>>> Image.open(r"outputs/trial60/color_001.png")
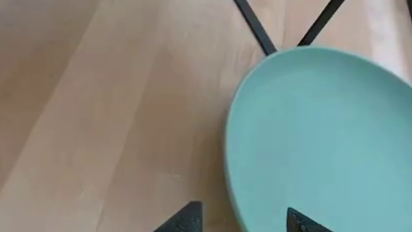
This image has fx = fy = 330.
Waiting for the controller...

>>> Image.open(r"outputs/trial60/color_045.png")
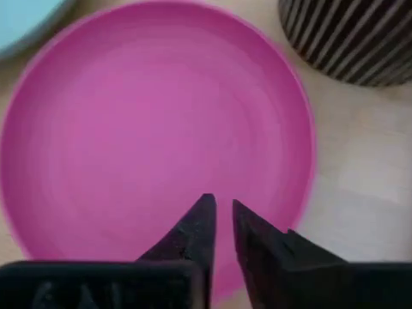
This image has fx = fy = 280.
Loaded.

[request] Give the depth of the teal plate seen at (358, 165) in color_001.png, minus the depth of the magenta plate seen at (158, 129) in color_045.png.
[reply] 3.0 centimeters
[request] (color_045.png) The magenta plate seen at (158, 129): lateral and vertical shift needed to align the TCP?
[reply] left 3.4 centimeters and up 0.7 centimeters
